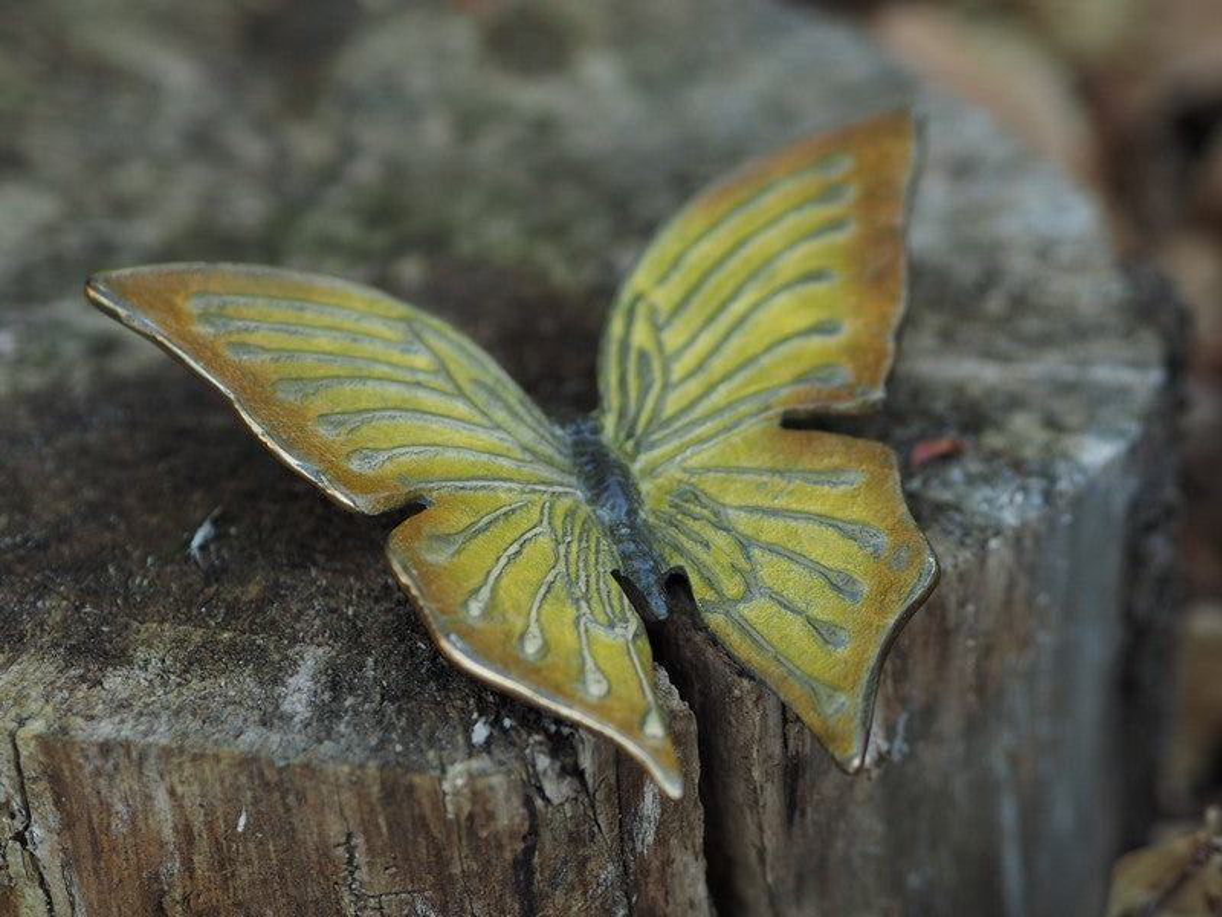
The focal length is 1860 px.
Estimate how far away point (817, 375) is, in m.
0.23
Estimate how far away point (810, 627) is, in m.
0.20
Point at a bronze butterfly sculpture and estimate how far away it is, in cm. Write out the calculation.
Location: (623, 468)
Endpoints: (86, 291), (898, 480)
Apparent size = √((898 − 86)² + (480 − 291)²) = 834 px
Physical size ≈ 9.5 cm
Depth = focal length × physical size / apparent size = 1860 × 9.5 / 834 = 21.2 cm
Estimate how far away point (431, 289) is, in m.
0.28
